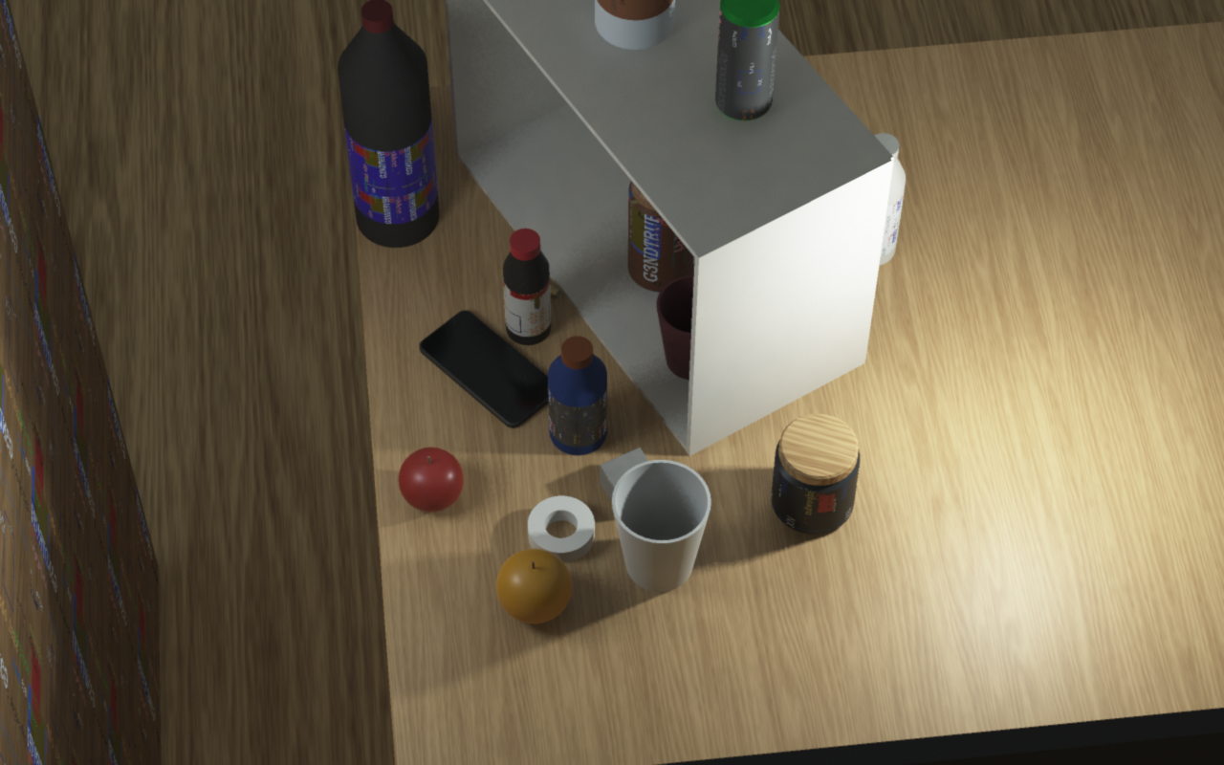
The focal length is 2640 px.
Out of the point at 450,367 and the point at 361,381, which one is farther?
the point at 361,381

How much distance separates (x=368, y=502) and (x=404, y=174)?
110.6cm

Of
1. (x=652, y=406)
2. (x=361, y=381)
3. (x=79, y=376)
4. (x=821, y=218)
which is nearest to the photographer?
(x=821, y=218)

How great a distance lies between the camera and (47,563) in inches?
103.84

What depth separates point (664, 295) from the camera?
2603mm

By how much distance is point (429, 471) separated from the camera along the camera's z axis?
252.3 centimetres

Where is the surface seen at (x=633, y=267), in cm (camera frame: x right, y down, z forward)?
(2.2, -11.8, 269.6)

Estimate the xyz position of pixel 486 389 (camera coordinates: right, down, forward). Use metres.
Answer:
(-0.126, 0.007, 2.639)

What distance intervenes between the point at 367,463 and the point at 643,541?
1.361 m

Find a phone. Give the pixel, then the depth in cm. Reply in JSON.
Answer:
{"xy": [488, 368], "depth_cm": 265.4}

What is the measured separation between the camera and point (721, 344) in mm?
2478

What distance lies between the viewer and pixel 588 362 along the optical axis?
8.224ft

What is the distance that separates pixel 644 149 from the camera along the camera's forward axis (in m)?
2.417

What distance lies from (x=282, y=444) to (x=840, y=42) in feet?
3.713

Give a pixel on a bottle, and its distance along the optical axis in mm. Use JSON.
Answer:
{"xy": [388, 131], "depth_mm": 2602}

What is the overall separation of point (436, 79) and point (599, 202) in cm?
141.9

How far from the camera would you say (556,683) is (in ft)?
8.059

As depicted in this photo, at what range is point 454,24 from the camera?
265.5cm

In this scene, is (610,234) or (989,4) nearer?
(610,234)
